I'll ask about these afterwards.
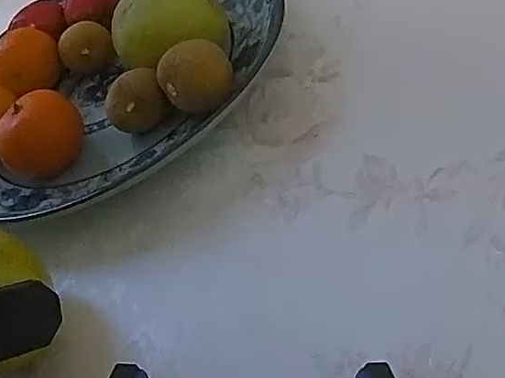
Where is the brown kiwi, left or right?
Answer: Left
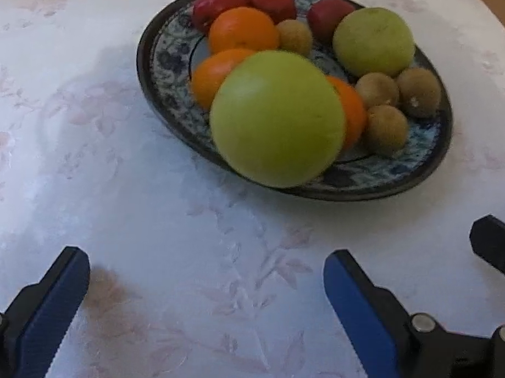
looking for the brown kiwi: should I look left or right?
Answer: Right
